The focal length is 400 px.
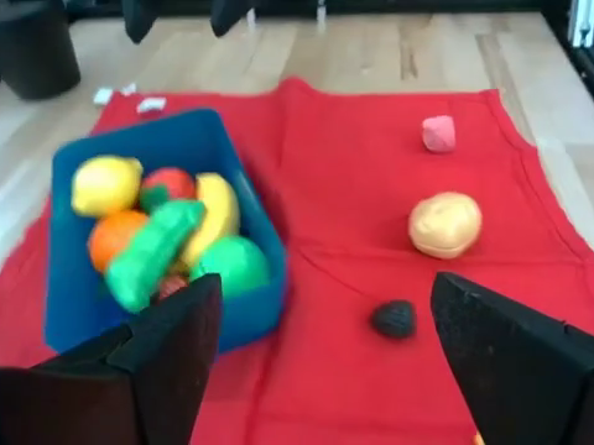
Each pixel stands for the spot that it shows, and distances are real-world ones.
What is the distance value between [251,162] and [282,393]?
0.694 feet

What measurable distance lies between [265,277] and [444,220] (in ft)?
0.41

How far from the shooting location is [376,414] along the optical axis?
0.705 ft

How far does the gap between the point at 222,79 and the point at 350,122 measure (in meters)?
0.18

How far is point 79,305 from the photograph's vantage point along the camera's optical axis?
0.23 meters

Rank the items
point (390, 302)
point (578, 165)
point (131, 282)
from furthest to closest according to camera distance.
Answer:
point (578, 165)
point (390, 302)
point (131, 282)

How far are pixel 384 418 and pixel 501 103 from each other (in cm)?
34.4

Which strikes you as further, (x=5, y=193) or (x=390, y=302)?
(x=5, y=193)

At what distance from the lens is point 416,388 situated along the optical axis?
22.3 centimetres

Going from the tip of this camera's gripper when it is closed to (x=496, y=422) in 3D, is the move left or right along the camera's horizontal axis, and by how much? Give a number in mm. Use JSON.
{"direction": "right", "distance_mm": 34}

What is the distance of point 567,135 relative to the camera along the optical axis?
375 mm

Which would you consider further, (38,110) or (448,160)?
(38,110)

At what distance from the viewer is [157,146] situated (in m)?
0.32

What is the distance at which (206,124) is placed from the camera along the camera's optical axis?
0.32m

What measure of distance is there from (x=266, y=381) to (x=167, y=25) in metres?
0.59

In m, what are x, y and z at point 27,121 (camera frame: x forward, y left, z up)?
(0.450, 0.312, 0.117)

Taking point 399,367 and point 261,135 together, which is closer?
point 399,367

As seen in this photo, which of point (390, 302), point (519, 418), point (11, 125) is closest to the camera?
point (519, 418)

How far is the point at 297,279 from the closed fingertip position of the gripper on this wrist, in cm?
16.8

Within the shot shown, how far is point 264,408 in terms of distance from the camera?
219 millimetres

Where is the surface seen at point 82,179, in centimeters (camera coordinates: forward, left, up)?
(27.5, 15.1, 3.0)

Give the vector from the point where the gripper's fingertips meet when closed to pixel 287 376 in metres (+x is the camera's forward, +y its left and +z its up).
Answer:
(0.121, 0.011, -0.069)

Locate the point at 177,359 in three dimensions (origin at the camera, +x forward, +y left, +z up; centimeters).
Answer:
(8.0, 2.4, -2.8)

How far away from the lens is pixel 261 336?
24.3 centimetres

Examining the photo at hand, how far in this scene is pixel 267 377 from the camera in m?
0.23

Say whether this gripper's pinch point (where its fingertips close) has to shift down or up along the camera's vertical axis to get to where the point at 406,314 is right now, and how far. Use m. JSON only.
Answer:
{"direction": "down", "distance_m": 0.034}

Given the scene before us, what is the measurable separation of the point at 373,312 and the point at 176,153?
203mm
